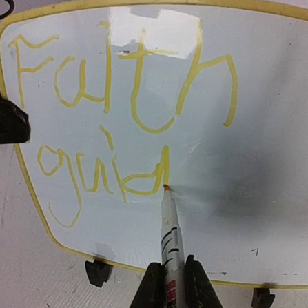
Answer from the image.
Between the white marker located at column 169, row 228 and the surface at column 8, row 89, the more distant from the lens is the surface at column 8, row 89.
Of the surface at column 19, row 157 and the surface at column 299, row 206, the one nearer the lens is the surface at column 299, row 206.
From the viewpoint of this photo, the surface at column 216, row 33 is 0.10 meters away.
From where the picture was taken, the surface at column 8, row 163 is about 0.31 meters away.
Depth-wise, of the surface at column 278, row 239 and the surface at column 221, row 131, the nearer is the surface at column 221, row 131.
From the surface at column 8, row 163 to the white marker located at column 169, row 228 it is 0.30 meters.
